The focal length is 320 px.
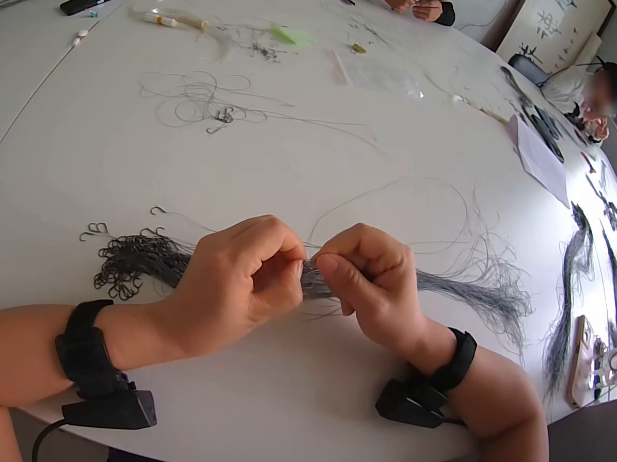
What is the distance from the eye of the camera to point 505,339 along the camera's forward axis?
0.342m

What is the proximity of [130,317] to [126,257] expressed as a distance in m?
0.084

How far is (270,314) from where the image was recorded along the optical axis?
19.7 centimetres

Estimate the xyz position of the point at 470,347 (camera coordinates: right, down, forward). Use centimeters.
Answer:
(14.7, 10.0, 23.9)

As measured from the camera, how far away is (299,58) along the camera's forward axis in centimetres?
44.3

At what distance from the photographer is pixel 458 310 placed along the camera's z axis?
13.05 inches

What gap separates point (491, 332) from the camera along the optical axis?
33.8 centimetres

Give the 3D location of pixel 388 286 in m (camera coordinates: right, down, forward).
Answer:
(0.059, 0.040, 0.223)

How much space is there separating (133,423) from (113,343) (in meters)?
0.062

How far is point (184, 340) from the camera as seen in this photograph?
0.586 feet

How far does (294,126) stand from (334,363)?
0.265 metres

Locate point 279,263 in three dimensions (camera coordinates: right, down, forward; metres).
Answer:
(-0.020, 0.023, 0.225)

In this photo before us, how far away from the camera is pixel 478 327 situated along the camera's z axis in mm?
334

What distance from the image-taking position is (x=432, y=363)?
23.7 cm

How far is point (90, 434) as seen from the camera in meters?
0.176
